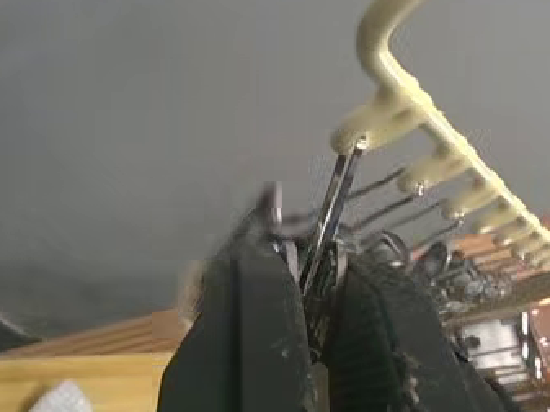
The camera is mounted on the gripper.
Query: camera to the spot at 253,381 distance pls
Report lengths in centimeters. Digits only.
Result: 6.4
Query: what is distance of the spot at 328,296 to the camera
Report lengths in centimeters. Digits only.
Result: 9.2
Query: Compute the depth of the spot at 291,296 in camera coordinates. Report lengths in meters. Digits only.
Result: 0.078
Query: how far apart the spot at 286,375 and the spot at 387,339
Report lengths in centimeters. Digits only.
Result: 1.3
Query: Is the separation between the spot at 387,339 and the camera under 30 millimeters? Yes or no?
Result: no
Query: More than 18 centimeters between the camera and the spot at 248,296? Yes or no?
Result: no
